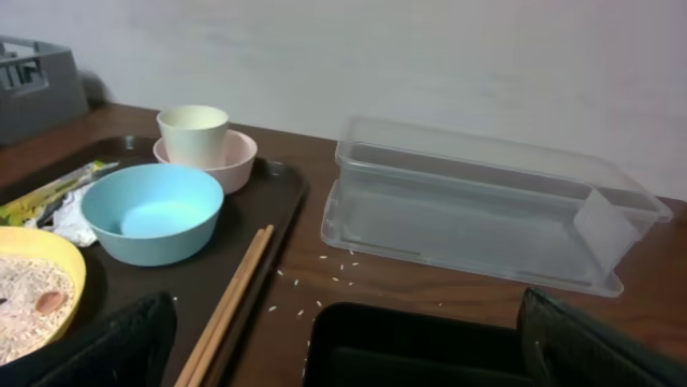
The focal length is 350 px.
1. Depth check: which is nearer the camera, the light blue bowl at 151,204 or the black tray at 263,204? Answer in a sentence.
Between the black tray at 263,204 and the light blue bowl at 151,204, the nearer to the camera turns out to be the light blue bowl.
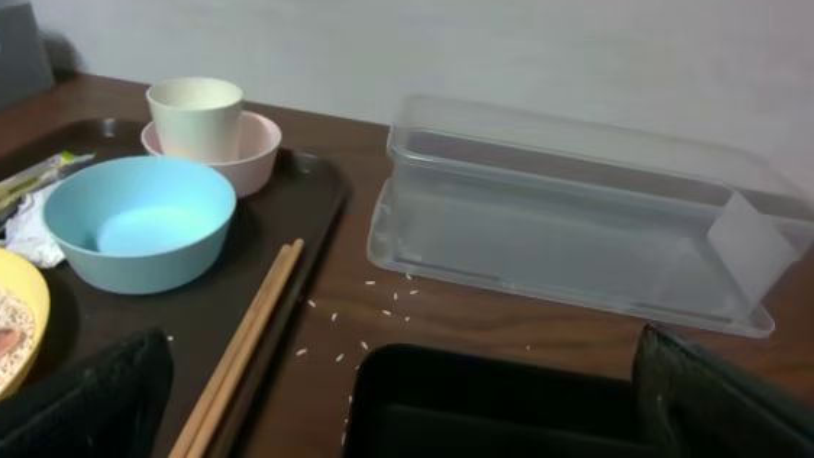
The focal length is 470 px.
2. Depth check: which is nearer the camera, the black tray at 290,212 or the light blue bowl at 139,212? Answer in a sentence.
Between the light blue bowl at 139,212 and the black tray at 290,212, the nearer to the camera turns out to be the light blue bowl.
